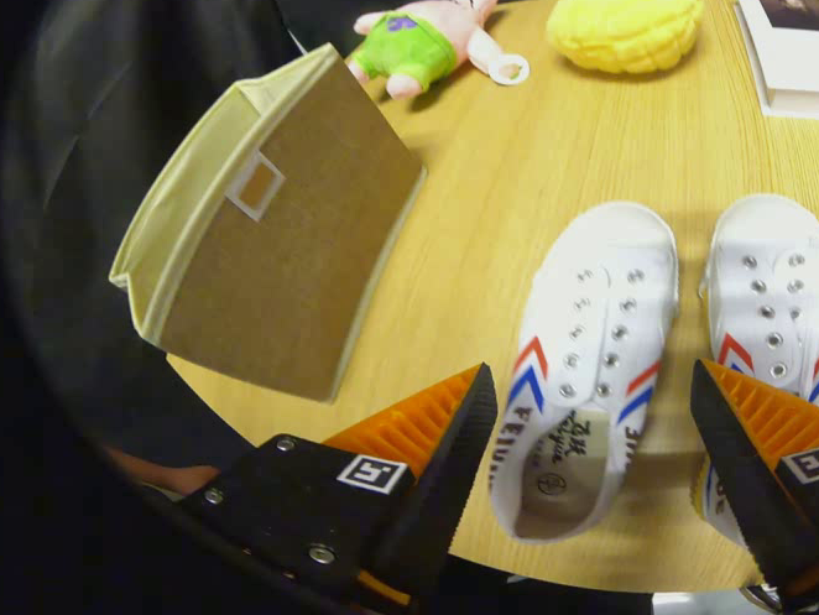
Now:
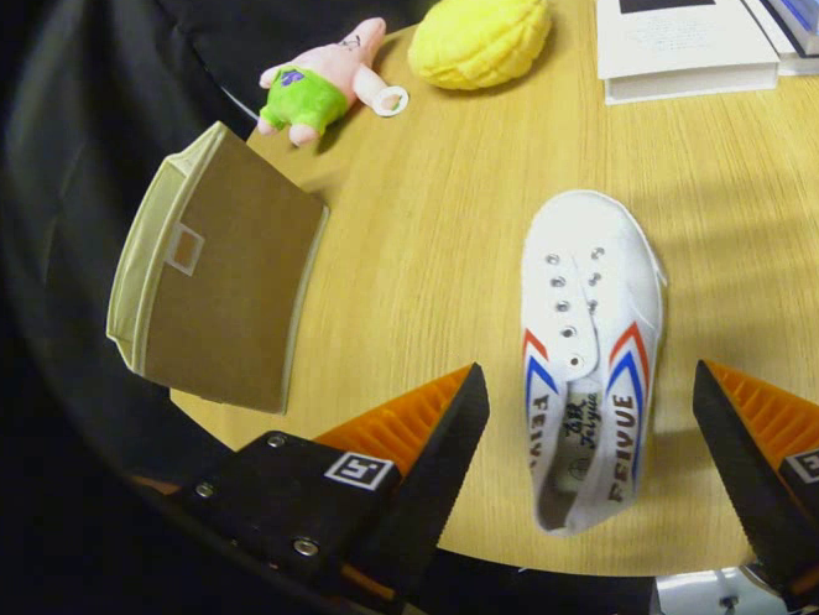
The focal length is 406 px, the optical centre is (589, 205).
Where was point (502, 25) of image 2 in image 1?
[669, 12]
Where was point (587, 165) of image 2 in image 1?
[751, 170]
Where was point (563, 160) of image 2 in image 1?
[725, 161]
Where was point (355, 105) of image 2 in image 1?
[463, 68]
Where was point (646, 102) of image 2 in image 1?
[803, 118]
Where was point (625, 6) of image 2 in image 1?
[773, 21]
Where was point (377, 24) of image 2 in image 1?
out of view
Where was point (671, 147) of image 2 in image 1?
out of view
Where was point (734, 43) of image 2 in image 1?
out of view
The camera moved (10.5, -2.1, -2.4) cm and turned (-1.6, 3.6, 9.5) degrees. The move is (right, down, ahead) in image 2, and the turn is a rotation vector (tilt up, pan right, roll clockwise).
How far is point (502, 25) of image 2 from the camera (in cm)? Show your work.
In image 1: (669, 12)
Lens distortion: too large to triangulate
Estimated depth ≈ 36.0 cm
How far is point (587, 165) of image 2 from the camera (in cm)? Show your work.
In image 1: (751, 170)
Lens distortion: too large to triangulate
Estimated depth ≈ 33.9 cm
